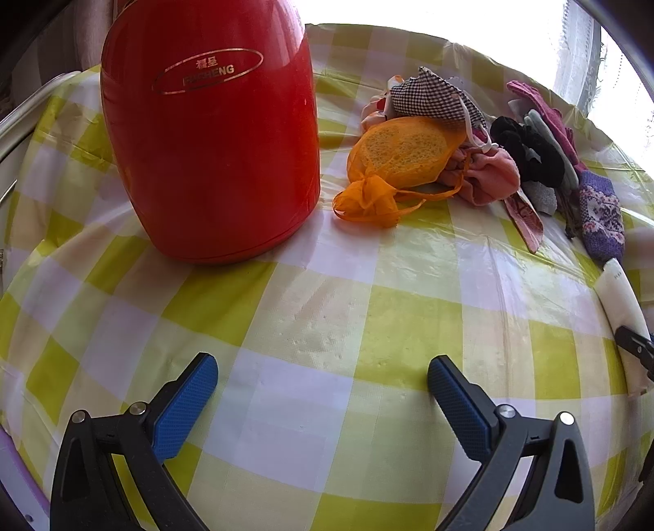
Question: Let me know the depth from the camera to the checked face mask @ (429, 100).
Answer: 17.0 centimetres

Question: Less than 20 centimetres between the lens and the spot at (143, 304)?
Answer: yep

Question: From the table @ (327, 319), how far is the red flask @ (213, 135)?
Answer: 10.6 centimetres

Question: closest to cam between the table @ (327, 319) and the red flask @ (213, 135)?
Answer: the red flask

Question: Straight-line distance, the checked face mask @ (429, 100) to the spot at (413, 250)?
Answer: 14.9 centimetres

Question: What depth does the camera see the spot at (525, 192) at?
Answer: 21.9 centimetres

